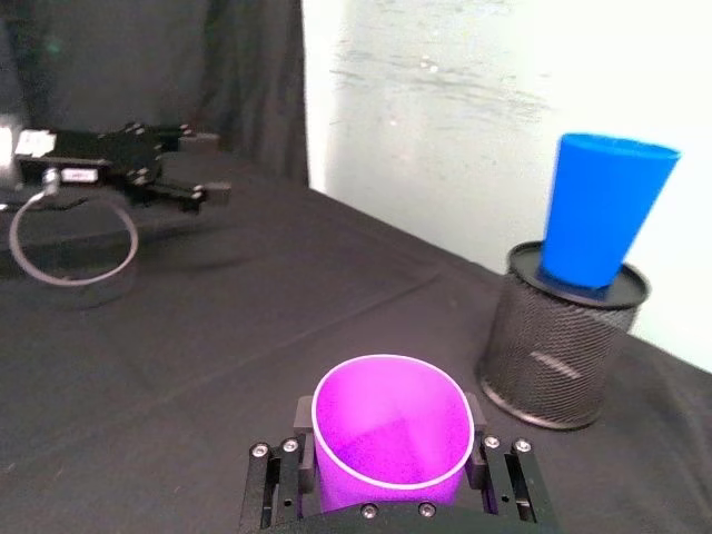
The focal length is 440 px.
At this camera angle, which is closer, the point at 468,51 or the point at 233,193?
the point at 233,193

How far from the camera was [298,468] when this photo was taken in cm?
13.2

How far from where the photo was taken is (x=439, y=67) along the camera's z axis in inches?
31.10

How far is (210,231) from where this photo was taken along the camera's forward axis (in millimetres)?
513

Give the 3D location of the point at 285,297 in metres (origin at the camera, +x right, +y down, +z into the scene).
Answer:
(-0.063, 0.027, 0.399)

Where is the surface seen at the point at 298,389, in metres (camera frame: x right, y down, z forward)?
(-0.038, 0.083, 0.297)

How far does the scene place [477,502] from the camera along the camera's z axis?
0.743 ft

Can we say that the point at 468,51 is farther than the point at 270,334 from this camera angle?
Yes

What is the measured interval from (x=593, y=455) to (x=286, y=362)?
0.21m

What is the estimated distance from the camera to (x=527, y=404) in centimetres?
28.5

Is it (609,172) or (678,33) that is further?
(678,33)

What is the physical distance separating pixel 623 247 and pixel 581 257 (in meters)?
0.02

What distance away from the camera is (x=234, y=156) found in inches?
32.72

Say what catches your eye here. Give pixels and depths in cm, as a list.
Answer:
- tumbler (389, 417): 16.8 cm

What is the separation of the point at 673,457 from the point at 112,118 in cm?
88.4

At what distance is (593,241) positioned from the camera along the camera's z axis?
246 millimetres

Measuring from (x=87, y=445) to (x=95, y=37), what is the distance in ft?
2.37

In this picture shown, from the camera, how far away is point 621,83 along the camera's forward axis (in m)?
0.59
